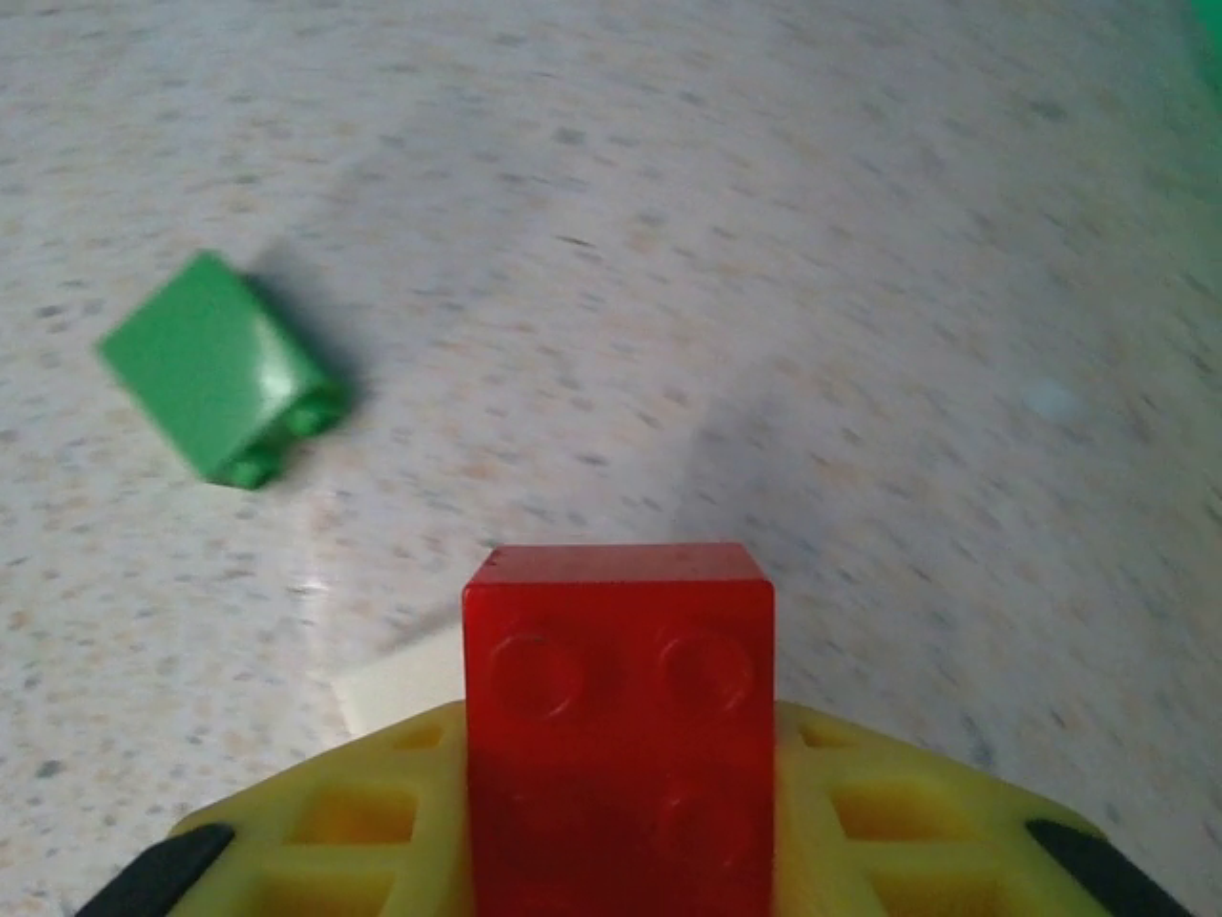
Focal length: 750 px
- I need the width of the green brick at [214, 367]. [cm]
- 4.1 centimetres
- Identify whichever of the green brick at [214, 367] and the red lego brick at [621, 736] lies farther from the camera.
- The green brick
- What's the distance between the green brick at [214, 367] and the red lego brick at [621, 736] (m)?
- 0.119 metres
